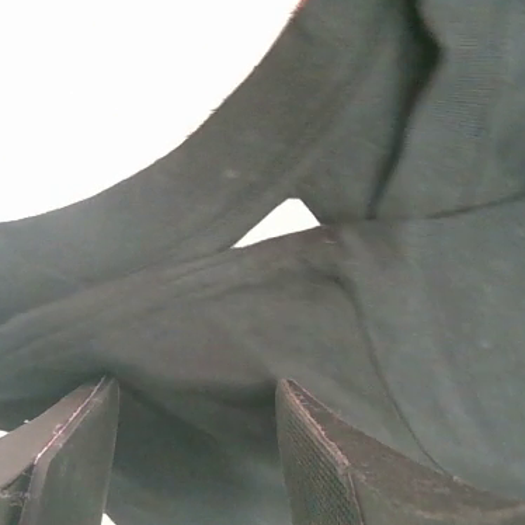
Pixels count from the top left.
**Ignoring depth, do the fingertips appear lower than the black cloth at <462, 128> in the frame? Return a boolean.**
true

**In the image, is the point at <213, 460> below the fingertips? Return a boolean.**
true

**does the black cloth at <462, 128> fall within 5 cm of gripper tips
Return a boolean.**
false

